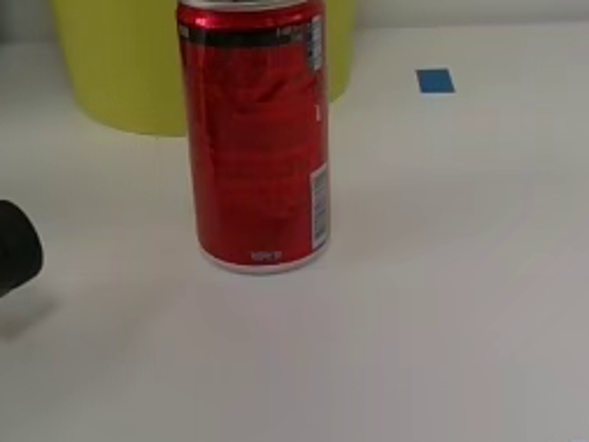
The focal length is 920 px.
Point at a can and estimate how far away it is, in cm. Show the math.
Location: (254, 61)
Endpoints: (190, 121), (327, 116)
Apparent size = sqrt((327 - 190)^2 + (121 - 116)^2) = 137 px
Real size ≈ 4.9 cm
Depth = focal length * real size / apparent size = 920 * 4.9 / 137 = 32.9 cm
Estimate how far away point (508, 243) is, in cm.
35.9
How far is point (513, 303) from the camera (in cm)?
32.3
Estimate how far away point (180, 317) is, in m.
0.323
